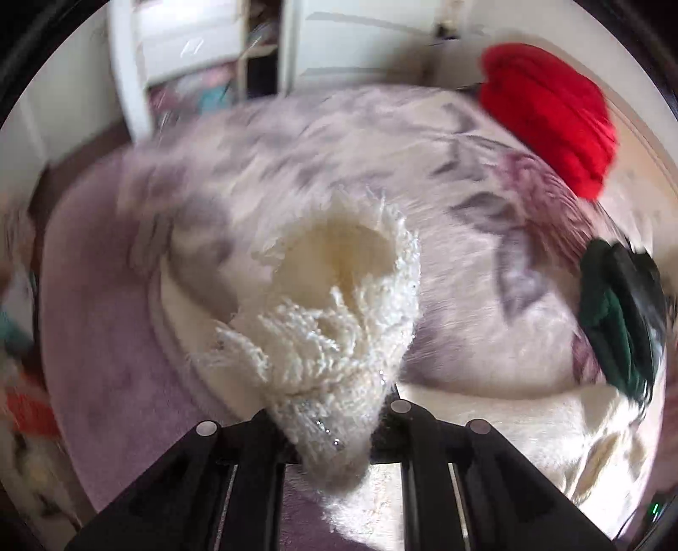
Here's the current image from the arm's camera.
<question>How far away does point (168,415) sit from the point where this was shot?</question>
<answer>160 mm.</answer>
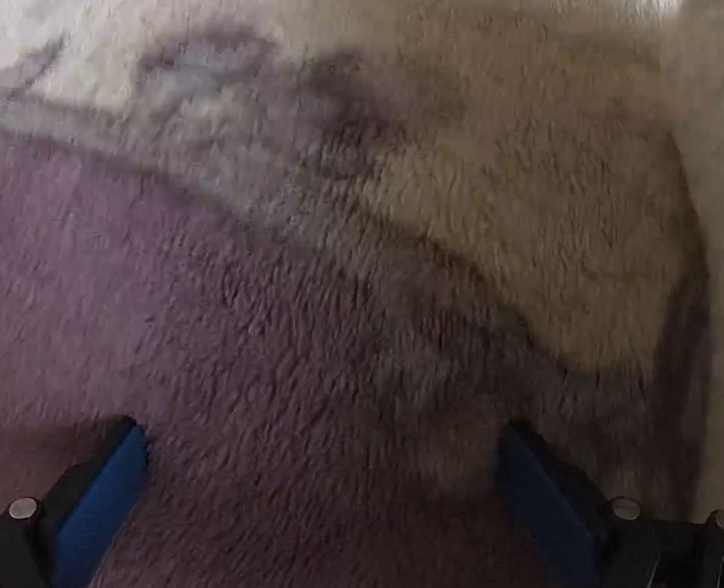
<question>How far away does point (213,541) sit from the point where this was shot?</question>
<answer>90 mm.</answer>
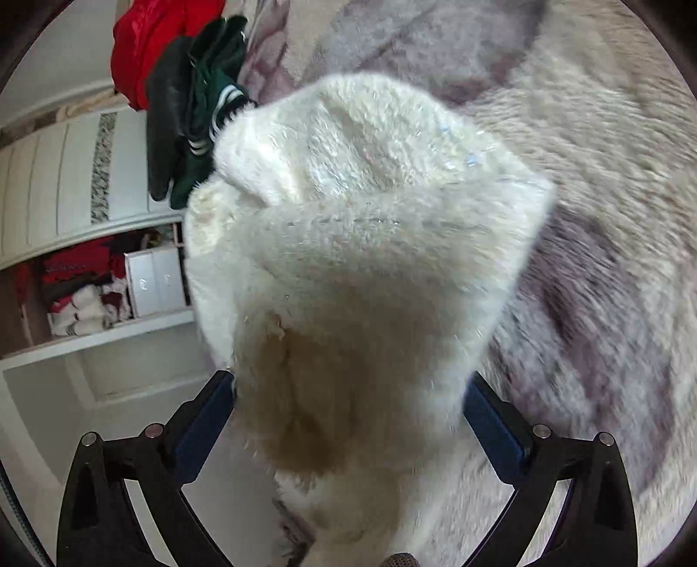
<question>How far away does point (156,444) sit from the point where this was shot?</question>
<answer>57 mm.</answer>
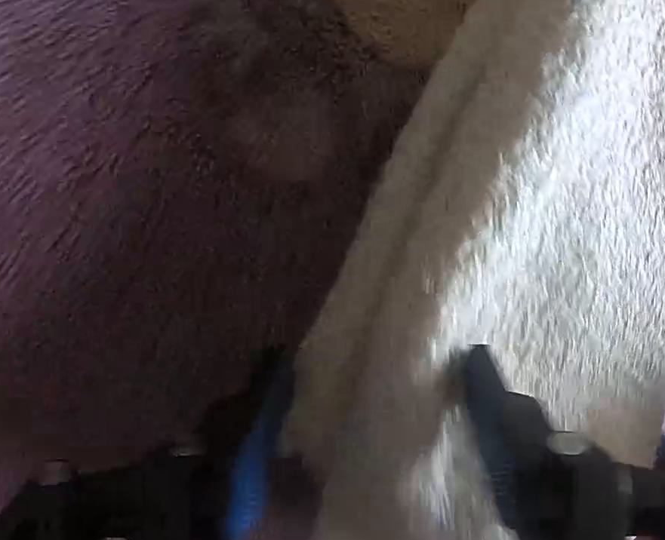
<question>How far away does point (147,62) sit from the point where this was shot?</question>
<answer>88 mm.</answer>
